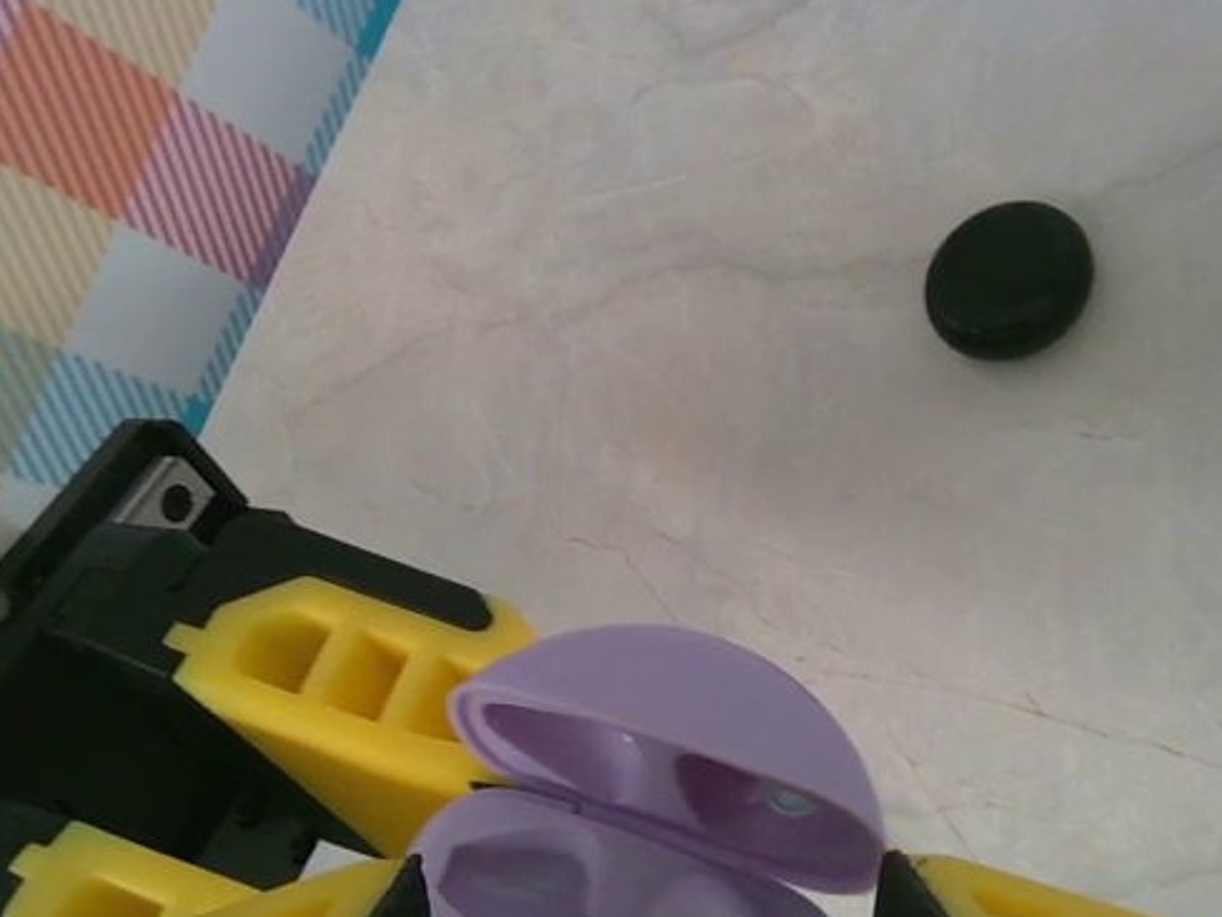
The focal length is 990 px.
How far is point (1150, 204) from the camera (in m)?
0.287
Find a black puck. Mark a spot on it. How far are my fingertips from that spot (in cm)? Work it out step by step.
Where the fingertips would meet: at (650, 908), depth ~ 9.3 cm
Black puck: at (1012, 279), depth ~ 28.7 cm
Ahead = object depth - fingertip depth = 28.7 - 9.3 = 19.4 cm
Right of the fingertips ~ 11.0 cm
Down from the fingertips ~ -11.1 cm
Straight-line distance = sqrt(ahead**2 + right**2 + down**2) = sqrt(19.4**2 + 11.0**2 + (-11.1)**2) = 24.9 cm
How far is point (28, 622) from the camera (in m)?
0.127
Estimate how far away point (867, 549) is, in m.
0.316
